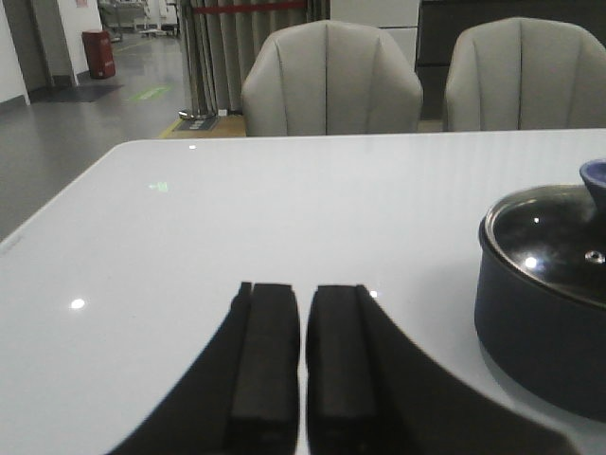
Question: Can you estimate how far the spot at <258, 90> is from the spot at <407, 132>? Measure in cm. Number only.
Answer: 39.8

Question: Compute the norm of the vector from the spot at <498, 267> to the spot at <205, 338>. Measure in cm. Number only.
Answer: 22.7

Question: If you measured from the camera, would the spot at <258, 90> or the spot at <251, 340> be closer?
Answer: spot at <251, 340>

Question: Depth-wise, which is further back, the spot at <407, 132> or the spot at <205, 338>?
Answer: spot at <407, 132>

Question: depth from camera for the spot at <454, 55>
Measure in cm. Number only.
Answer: 121.1

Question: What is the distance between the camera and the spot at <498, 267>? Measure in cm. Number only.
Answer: 30.3

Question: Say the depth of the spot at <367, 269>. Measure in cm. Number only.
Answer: 45.6

